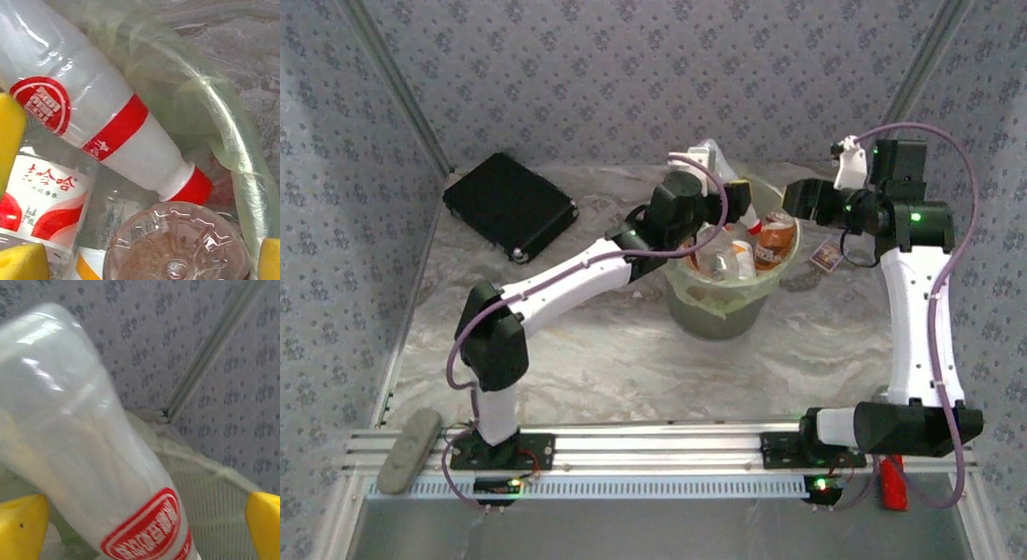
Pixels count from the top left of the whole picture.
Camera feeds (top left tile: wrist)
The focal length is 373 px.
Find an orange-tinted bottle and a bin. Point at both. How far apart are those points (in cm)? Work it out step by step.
Orange-tinted bottle: pixel (172, 271), depth ≈ 13.4 cm
Bin: pixel (239, 148), depth ≈ 15.6 cm
Difference in the image plane ≈ 5.2 cm
Depth difference = 15.6 - 13.4 = 2.2 cm
Distance = √(difference in the image plane² + depth difference²) = √(5.2² + 2.2²) = 5.6 cm
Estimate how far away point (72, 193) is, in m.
0.230
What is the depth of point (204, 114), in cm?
20.3
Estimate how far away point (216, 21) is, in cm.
53.1
